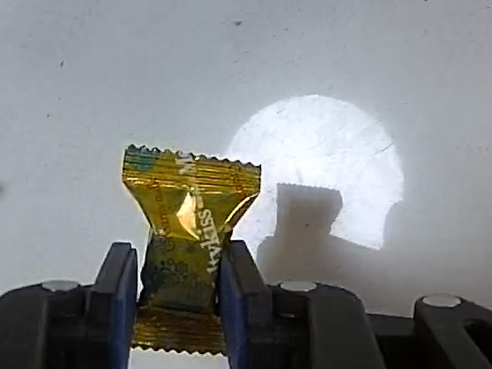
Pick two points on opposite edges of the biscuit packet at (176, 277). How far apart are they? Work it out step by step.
True size ≈ 4.2 cm
Edge pixels: (167, 348), (194, 155)
Size in the image = sqrt((194 - 167)^2 + (348 - 155)^2) = 195 px
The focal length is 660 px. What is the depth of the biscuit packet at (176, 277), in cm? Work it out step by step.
Distance from the camera = focal length * true size / size in the image = 660 * 4.2 / 195 = 14.2 cm
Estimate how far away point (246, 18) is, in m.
0.24
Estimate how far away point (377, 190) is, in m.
0.21
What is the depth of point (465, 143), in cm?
20.1
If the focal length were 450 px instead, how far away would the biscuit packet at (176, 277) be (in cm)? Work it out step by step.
Distance from the camera = focal length * true size / size in the image = 450 * 4.2 / 195 = 9.7 cm
